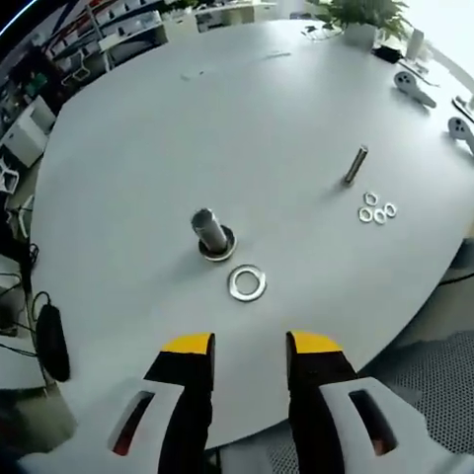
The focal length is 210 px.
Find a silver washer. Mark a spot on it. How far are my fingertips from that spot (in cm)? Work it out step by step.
Where the fingertips would meet: at (243, 322), depth ≈ 12.4 cm
Silver washer: at (245, 269), depth ≈ 20.2 cm
Forward = object depth - fingertip depth = 20.2 - 12.4 = 7.8 cm
Right of the fingertips ≈ 0.0 cm
Down from the fingertips ≈ -2.4 cm
Distance = sqrt(forward^2 + right^2 + down^2) = sqrt(7.8^2 + 0.0^2 + (-2.4)^2) = 8.2 cm
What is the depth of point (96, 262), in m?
0.217
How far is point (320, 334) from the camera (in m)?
0.176
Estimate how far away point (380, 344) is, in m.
0.164
